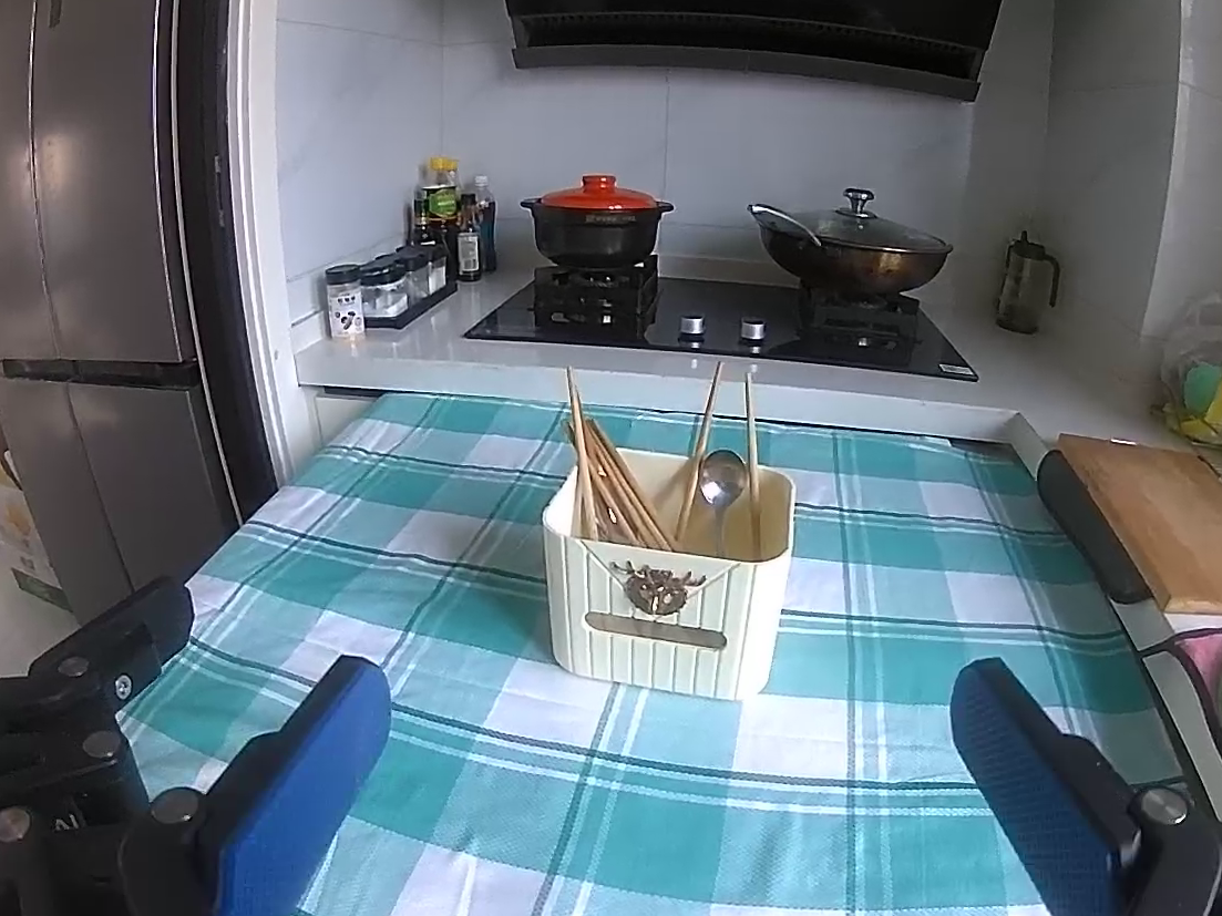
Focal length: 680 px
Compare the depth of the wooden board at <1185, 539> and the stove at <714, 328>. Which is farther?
the stove
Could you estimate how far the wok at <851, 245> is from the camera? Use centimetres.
The depth is 92.4 centimetres.
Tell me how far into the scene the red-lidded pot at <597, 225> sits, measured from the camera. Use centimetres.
Estimated at 101.8 centimetres.
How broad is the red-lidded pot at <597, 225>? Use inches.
Close to 8.8 inches.
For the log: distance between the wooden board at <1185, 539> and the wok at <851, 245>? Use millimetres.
About 610 millimetres.
